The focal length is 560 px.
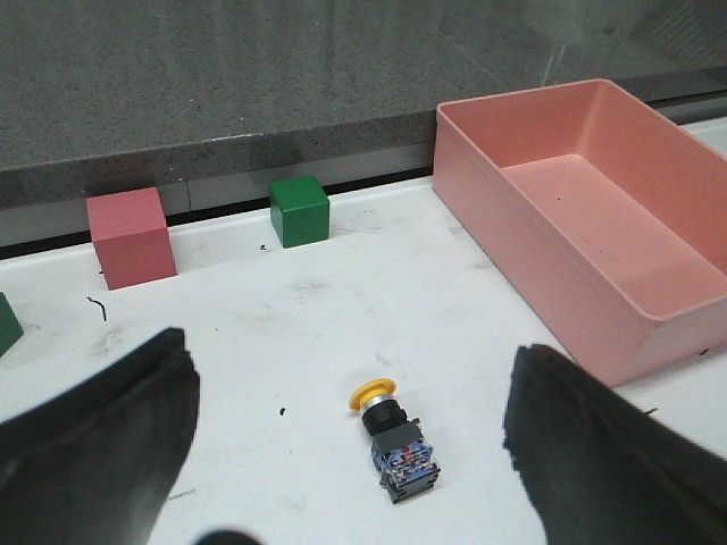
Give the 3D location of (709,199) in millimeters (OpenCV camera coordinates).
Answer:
(355, -49, 578)

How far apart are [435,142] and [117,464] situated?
553 mm

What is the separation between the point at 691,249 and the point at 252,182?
468 millimetres

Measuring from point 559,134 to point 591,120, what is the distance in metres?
0.044

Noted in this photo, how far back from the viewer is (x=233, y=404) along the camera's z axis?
421mm

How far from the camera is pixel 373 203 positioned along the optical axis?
614 mm

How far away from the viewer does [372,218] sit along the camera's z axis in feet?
1.955

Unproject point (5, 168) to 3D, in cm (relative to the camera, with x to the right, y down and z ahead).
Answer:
(-29.4, -6.4, 46.0)

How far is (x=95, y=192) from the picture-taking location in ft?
1.658

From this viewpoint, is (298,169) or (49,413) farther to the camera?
(298,169)

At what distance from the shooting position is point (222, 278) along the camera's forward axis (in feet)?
1.692

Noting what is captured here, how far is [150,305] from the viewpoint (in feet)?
1.592

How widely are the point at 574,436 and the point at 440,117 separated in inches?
20.40

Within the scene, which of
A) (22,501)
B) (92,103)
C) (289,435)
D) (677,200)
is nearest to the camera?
(22,501)

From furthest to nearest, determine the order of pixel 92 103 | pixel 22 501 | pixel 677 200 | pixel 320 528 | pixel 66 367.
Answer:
1. pixel 677 200
2. pixel 92 103
3. pixel 66 367
4. pixel 320 528
5. pixel 22 501

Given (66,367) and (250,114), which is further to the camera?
(250,114)

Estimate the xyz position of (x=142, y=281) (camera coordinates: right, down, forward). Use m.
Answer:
(-0.199, 0.030, 0.502)

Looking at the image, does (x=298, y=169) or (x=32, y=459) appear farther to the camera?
(x=298, y=169)

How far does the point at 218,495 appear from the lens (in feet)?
1.212

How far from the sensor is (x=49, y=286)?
49.3 cm

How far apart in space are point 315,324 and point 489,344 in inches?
5.97

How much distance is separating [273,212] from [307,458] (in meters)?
0.251

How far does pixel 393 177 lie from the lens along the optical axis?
0.645 metres
